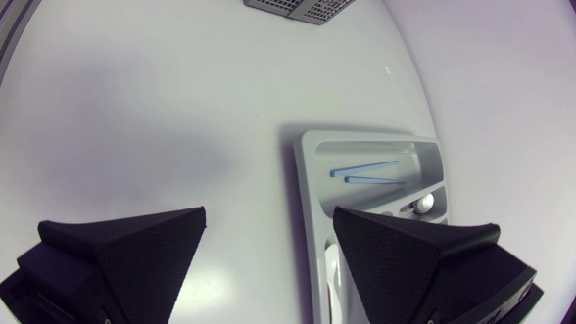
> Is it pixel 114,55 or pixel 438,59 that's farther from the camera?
pixel 438,59
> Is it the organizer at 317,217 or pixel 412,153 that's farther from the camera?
pixel 412,153
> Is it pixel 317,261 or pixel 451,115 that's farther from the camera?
pixel 451,115
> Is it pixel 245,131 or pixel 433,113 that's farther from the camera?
pixel 433,113
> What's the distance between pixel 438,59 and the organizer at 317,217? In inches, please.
27.1 inches
